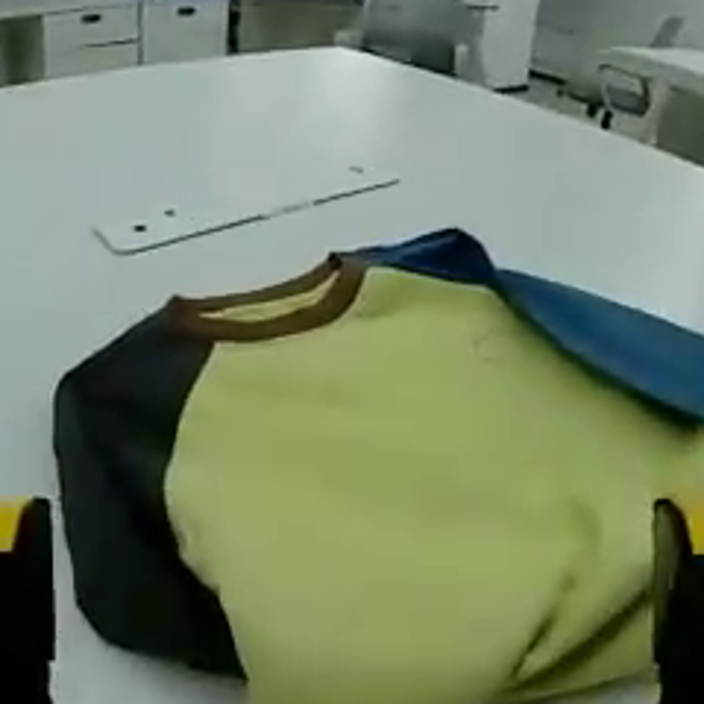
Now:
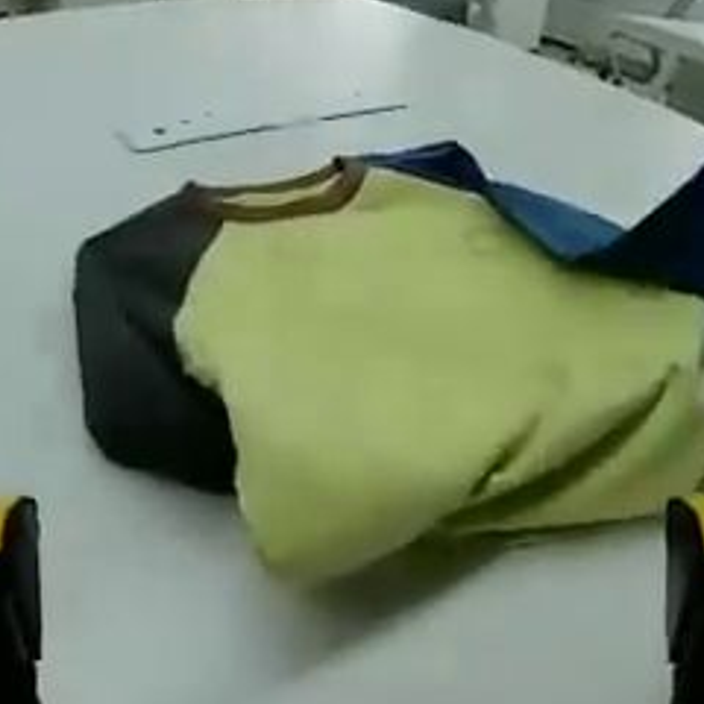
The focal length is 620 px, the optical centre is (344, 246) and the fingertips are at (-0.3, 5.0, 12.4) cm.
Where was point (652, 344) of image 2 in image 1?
[689, 473]
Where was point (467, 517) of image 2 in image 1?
[497, 703]
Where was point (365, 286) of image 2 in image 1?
[369, 414]
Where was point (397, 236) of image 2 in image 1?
[402, 347]
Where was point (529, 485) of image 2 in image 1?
[561, 661]
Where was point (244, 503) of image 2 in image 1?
[253, 696]
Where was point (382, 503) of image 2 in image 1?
[405, 693]
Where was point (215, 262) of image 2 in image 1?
[206, 396]
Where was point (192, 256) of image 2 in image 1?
[180, 390]
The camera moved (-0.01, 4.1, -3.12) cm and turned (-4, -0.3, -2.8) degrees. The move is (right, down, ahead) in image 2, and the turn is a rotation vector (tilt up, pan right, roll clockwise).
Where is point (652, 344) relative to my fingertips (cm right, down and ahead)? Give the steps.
Same point in image 1: (689, 473)
Lens distortion: too large to triangulate
Estimated depth: about 25.6 cm
Right of the camera: about 14.1 cm
Down from the camera: about 4.5 cm
Offset = (right, down, depth) - fingertips = (14.1, 4.5, 25.6) - (-0.3, 5.0, 12.4) = (14.4, -0.5, 13.2) cm
Would the fingertips close on that exact spot? no
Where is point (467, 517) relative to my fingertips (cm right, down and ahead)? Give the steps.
Same point in image 1: (497, 703)
Lens distortion: too large to triangulate
Estimated depth: about 19.7 cm
Right of the camera: about 4.3 cm
Down from the camera: about 9.4 cm
Offset = (right, down, depth) - fingertips = (4.3, 9.4, 19.7) - (-0.3, 5.0, 12.4) = (4.6, 4.4, 7.3) cm
Would the fingertips close on that exact spot? no
